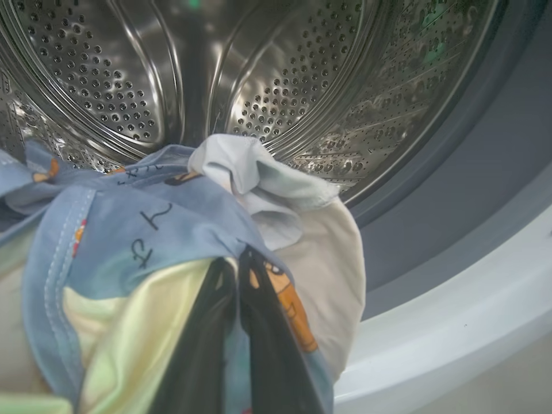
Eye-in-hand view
(1) From where this photo was taken, how far away is the point at (370,336) in mm? A rough figure will do.
Solution: I'd estimate 183 millimetres.
(2) Along the viewing direction, how far away is the grey rubber gasket @ (451,202) in mm? A rough figure will do. If it isn't there, say "N/A".
Solution: That's 170 millimetres.
